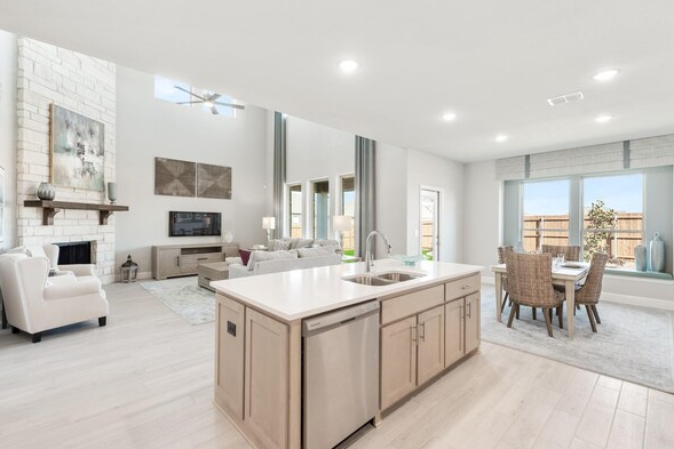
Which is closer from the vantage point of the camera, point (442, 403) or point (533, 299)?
point (442, 403)

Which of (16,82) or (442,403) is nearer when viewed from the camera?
(442,403)

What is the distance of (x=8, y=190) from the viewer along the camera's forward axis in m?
4.36

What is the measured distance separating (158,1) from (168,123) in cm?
638

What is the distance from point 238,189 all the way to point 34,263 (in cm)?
562

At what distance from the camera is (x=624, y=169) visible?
194 inches

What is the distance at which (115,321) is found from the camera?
4.01m

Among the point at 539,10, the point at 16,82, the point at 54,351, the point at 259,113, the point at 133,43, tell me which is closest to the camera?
the point at 539,10

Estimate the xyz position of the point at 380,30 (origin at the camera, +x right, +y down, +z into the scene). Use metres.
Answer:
(0.31, -1.36, 2.18)

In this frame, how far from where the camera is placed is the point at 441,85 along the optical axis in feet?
9.96

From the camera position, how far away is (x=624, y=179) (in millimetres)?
5098

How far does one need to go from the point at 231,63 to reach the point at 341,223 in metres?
3.73

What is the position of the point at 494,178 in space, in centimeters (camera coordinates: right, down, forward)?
(330, -95, 641)

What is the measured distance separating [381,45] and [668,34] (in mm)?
1985

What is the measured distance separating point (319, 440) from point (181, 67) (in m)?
3.04

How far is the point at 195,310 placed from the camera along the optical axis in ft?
14.7

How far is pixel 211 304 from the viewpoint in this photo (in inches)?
190

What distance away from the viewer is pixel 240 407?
6.25ft

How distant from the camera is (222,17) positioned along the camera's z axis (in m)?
2.08

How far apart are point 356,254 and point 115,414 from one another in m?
4.69

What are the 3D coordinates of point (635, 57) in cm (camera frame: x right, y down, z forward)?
(237, -132, 242)

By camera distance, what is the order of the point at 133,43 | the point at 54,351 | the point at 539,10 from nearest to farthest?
the point at 539,10 → the point at 133,43 → the point at 54,351
